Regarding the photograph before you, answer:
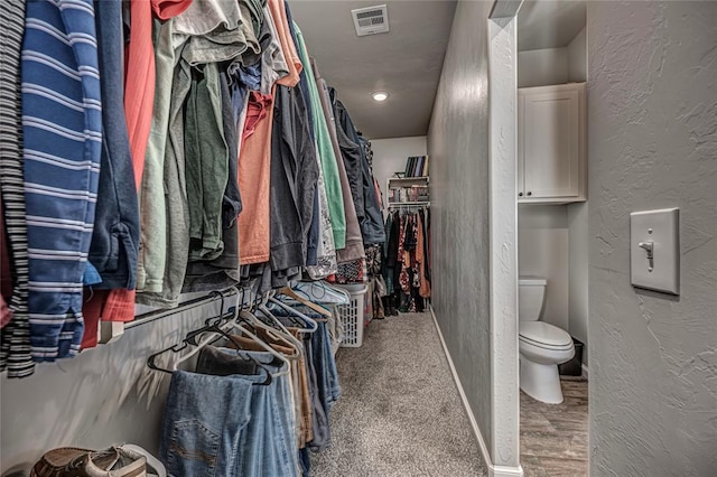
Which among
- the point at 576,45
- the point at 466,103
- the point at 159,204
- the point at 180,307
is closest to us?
the point at 159,204

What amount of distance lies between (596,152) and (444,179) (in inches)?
83.8

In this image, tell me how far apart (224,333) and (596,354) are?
998 millimetres

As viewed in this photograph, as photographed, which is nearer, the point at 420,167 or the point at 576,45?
the point at 576,45

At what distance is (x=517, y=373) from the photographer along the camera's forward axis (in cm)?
125

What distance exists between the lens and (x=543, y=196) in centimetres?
214

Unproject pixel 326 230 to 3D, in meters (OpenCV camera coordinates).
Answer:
(-0.11, -0.03, 1.13)

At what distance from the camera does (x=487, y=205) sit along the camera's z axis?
131 centimetres

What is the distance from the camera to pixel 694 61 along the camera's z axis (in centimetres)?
35

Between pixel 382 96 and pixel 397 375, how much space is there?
2520mm

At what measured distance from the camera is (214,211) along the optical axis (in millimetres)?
634

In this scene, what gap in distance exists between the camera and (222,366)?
102 centimetres

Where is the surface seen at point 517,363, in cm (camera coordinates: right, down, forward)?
(63, 50, 126)

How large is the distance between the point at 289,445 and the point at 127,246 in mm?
739

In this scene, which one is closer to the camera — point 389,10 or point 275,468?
point 275,468

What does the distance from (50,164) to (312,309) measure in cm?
125

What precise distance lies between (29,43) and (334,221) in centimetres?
87

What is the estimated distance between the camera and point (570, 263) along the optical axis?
2428 millimetres

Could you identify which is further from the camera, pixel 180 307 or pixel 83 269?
pixel 180 307

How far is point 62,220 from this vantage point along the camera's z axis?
39 centimetres

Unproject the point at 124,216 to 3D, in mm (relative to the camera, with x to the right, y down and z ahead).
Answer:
(-332, -31, 449)

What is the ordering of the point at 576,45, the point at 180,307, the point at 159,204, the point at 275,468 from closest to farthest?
the point at 159,204, the point at 275,468, the point at 180,307, the point at 576,45

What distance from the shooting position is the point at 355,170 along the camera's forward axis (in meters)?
1.64
